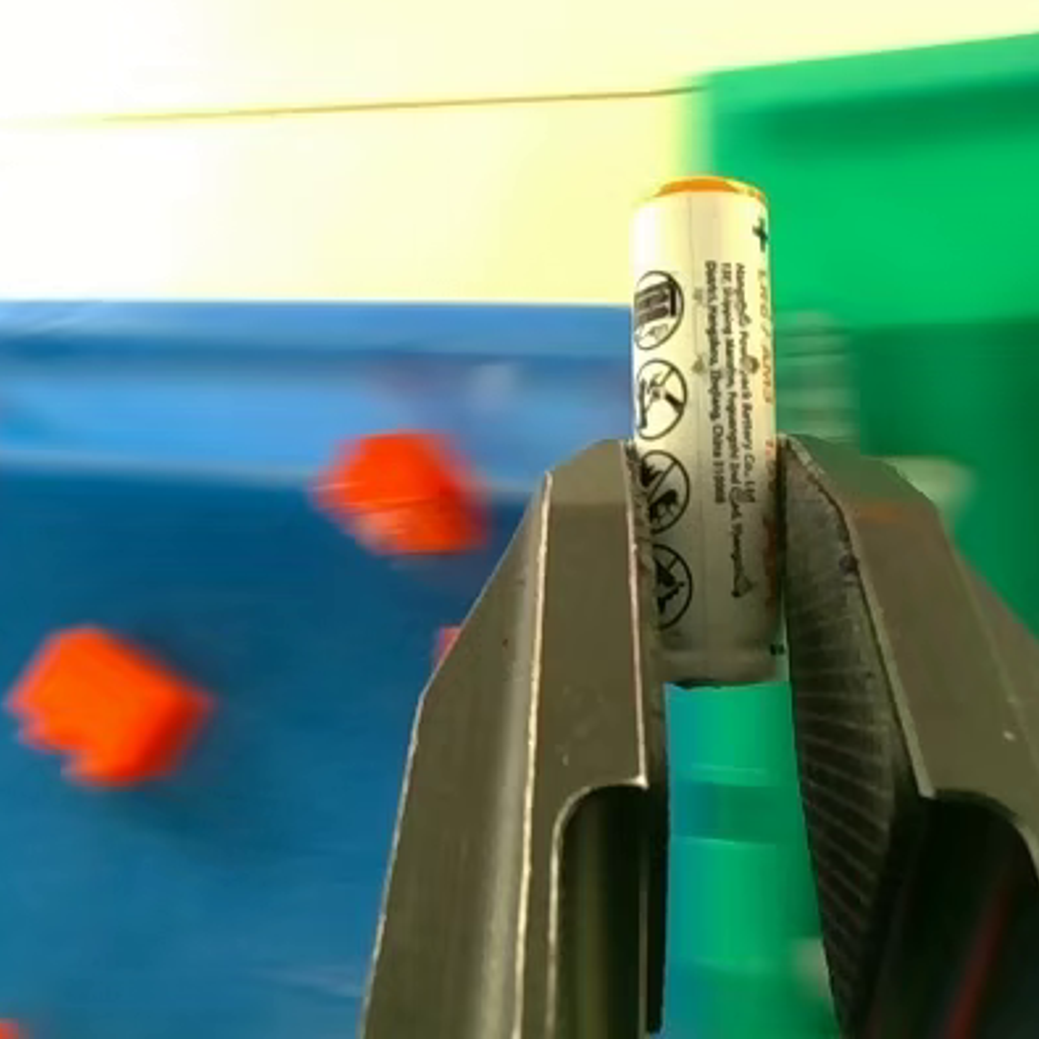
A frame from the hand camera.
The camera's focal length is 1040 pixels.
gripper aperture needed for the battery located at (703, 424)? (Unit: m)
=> 0.013 meters.
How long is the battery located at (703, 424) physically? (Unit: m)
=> 0.047 meters.
